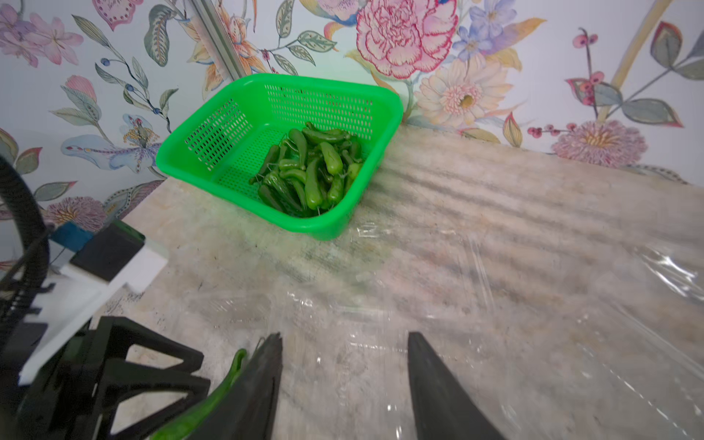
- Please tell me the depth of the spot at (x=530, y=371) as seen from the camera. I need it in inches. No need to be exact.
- 10 inches
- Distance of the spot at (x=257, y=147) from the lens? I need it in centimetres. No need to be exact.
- 53 centimetres
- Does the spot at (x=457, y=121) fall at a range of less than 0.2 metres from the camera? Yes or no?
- No
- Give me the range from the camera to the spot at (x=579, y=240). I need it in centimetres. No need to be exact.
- 31 centimetres
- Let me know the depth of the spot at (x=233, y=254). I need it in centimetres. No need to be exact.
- 39 centimetres
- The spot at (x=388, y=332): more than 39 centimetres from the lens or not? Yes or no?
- No
